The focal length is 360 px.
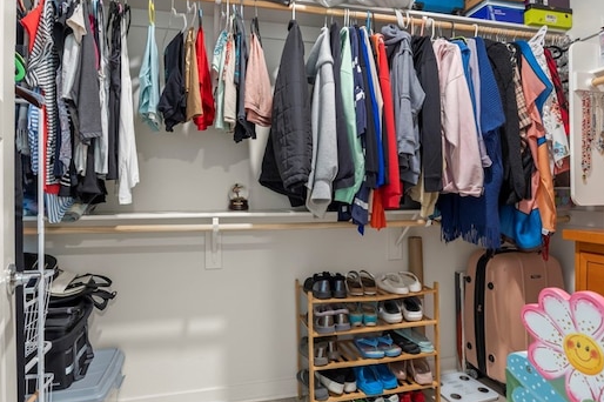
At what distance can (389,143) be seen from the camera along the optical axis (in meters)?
1.36

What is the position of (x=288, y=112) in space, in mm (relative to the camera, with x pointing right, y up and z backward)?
(-50, 320, -1273)

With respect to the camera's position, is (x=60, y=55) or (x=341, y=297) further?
(x=341, y=297)

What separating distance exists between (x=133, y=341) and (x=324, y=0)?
5.81 ft

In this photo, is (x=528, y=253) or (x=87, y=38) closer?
(x=87, y=38)

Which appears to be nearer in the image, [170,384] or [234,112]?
[234,112]

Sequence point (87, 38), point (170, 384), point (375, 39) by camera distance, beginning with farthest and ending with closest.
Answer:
point (170, 384), point (375, 39), point (87, 38)

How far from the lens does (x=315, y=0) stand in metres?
1.52

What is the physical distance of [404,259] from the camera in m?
2.01

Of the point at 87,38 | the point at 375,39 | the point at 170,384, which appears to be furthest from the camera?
the point at 170,384

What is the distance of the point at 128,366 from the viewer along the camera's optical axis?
1.67 m

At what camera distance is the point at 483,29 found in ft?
5.76

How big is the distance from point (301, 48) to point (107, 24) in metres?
0.74

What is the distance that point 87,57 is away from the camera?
3.92ft

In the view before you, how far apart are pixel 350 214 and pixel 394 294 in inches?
21.9

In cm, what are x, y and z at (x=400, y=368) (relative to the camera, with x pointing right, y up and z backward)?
(50, -85, -185)

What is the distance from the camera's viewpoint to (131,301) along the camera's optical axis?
167 centimetres

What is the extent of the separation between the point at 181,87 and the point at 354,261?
48.2 inches

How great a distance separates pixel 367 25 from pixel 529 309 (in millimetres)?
1385

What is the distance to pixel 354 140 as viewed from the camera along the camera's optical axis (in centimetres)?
132

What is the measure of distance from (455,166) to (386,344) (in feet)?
3.04

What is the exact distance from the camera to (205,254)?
176cm

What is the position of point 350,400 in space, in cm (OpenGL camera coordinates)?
(23, -94, -172)
